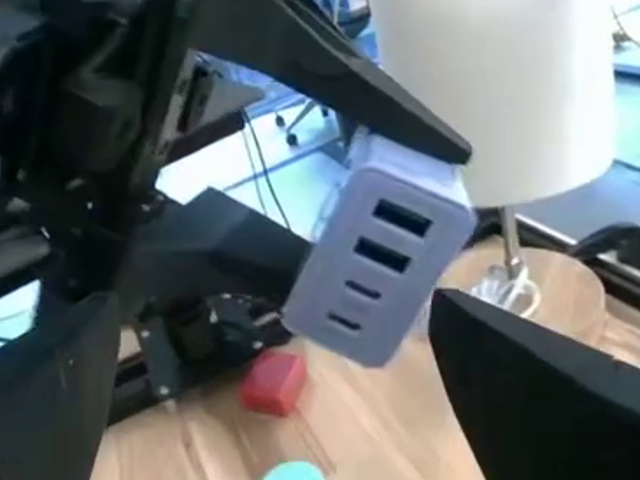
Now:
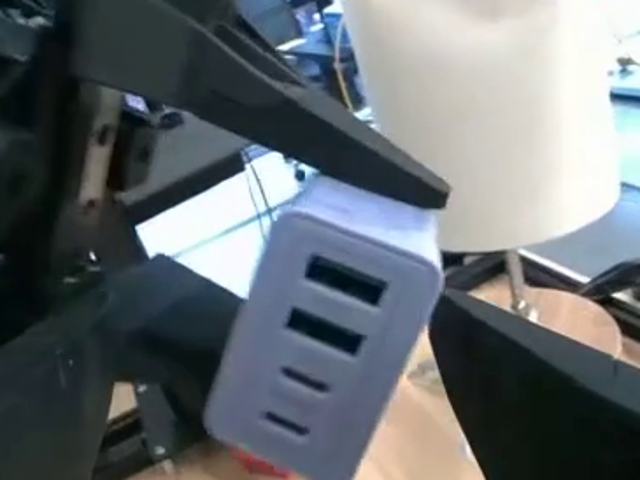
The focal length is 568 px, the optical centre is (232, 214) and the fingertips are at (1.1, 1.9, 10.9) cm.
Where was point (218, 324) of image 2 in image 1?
[277, 248]
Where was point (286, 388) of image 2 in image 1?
[347, 295]
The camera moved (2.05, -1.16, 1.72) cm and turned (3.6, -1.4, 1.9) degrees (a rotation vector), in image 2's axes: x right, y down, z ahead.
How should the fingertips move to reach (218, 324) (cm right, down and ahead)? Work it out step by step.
Same point in image 1: (277, 248)
Lens distortion: small
Without the rotation = (277, 248) rotated by (-3.6, 1.4, -1.9) degrees = (293, 282)
Shift in x = 293 - 218 = 75 px
Pixels from centre = 293 - 232 = 61 px
Depth = (focal length * move right - pixels from centre * move ahead) / shift = (568 * 2.05 - 61 * 1.72) / 75 = (1164.4 - 104.92) / 75 = 1059.48 / 75 = 14.1 cm
Right of the camera = (x - centre x) * depth / focal length = (218 - 232) * 14.1 / 568 = -0.3 cm
Down from the camera = (y - centre y) * depth / focal length = (324 - 214) * 14.1 / 568 = 2.7 cm
From the fingertips = (right, down, depth) - fingertips = (-0.3, 2.7, 14.1) - (1.1, 1.9, 10.9) = (-1.4, 0.8, 3.2) cm
Is that point where the fingertips would close? no
